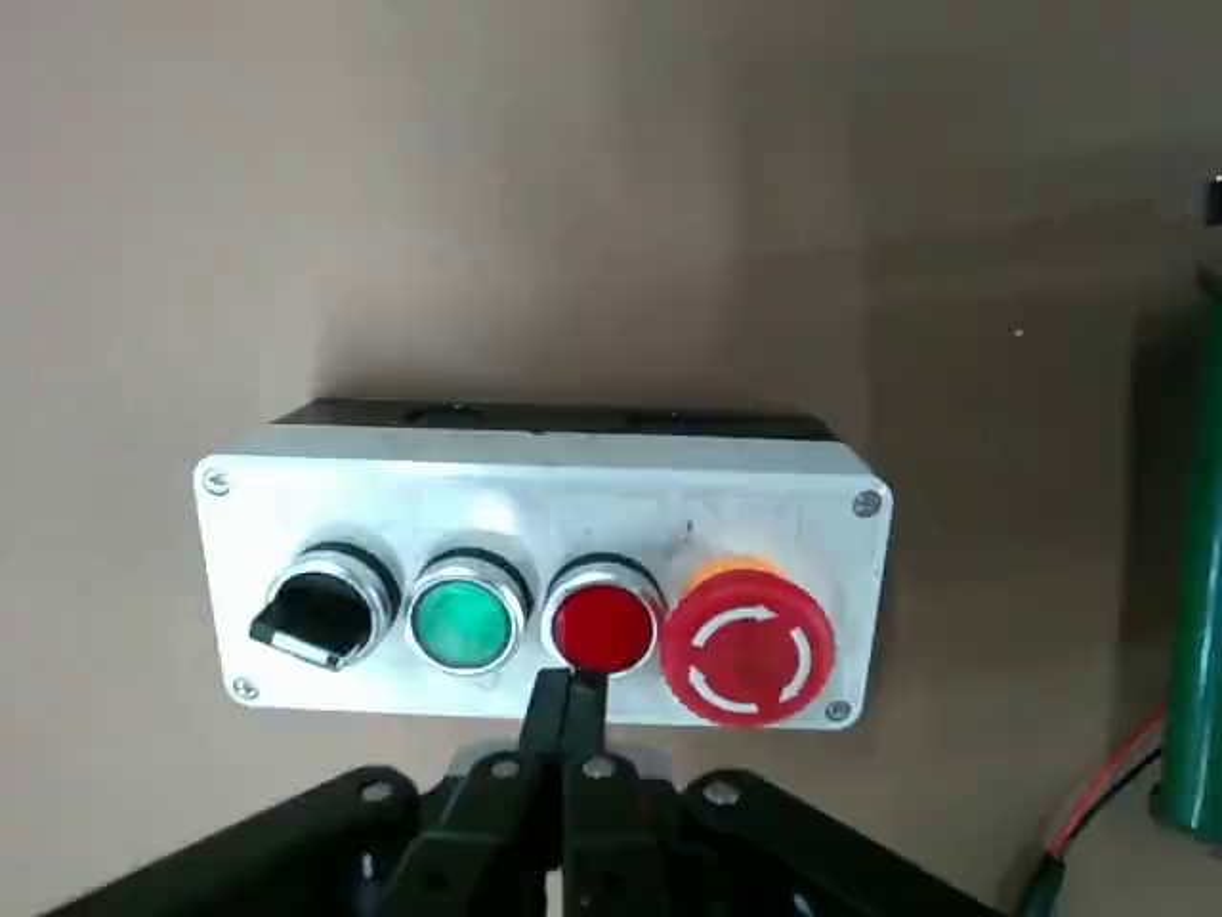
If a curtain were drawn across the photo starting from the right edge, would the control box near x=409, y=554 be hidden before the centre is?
no

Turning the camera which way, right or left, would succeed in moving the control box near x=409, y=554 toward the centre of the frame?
left

